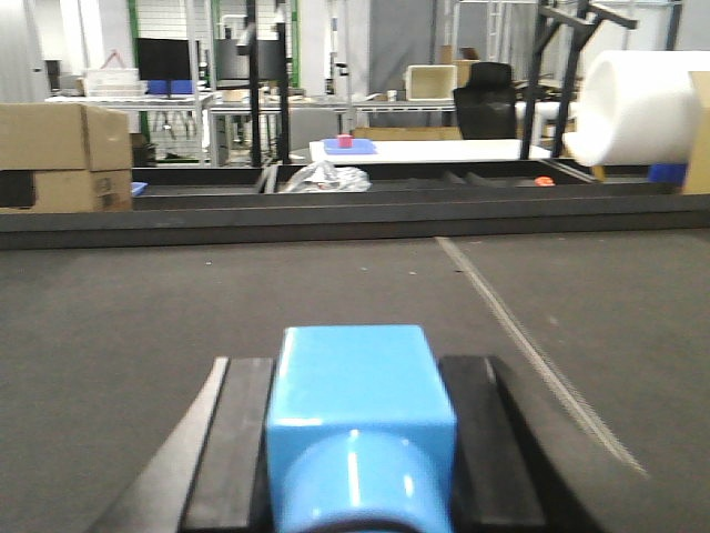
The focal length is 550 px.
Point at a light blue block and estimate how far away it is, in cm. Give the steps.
Location: (361, 419)
Endpoints: (266, 429), (455, 429)
Size in pixels = 455 − 266 = 189 px
Real size ≈ 2.9 cm
Depth = focal length × real size ÷ size in pixels = 550 × 2.9 ÷ 189 = 8.4 cm
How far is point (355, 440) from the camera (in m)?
0.083
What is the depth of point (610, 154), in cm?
151.2
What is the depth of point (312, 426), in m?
0.085
